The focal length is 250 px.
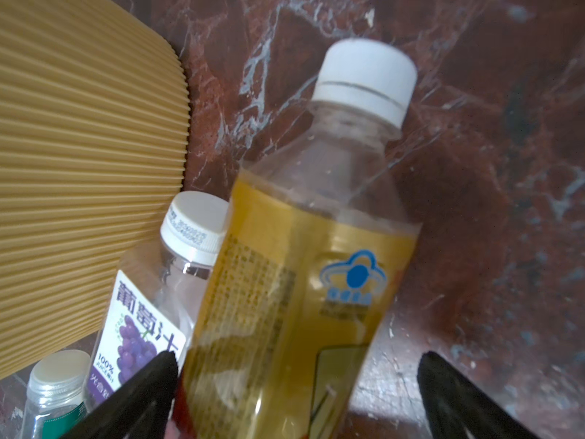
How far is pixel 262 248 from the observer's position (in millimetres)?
68

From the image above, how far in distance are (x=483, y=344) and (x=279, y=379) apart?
3.43 inches

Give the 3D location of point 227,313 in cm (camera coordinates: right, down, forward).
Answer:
(-1.9, 2.6, 7.3)

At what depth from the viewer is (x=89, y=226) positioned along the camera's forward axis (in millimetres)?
124

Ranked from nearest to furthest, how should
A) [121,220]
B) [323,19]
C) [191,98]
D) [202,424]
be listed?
[202,424]
[323,19]
[121,220]
[191,98]

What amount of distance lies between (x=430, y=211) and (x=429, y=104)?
4.1cm

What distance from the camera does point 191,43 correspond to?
6.07 inches

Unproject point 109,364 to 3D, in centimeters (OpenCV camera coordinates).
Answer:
(-11.1, 8.3, 15.0)

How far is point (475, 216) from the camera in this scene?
0.097 meters

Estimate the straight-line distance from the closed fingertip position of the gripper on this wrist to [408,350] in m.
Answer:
0.056

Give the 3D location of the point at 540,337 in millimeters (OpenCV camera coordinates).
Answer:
(93, 41, 91)

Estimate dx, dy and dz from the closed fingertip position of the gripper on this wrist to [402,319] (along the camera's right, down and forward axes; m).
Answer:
(0.050, -0.008, 0.018)

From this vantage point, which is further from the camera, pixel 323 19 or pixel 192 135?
pixel 192 135

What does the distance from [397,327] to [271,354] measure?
0.072 m

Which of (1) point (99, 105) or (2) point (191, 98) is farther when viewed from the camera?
(2) point (191, 98)

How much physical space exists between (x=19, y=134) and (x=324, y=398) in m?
0.137

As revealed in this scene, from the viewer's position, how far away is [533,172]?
8.8cm

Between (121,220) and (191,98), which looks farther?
(191,98)

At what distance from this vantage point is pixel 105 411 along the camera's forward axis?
65 mm

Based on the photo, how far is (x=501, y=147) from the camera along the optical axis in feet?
0.301

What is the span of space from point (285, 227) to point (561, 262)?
0.101m

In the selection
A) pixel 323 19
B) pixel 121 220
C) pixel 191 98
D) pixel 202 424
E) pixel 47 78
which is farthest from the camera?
pixel 191 98

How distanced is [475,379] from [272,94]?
6.09 inches

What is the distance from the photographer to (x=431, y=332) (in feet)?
0.351

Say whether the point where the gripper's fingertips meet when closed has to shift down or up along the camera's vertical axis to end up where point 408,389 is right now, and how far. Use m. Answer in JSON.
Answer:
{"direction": "down", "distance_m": 0.022}

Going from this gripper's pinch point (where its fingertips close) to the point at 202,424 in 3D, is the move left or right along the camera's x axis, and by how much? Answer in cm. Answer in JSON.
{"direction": "left", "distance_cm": 2.8}

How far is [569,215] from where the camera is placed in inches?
3.34
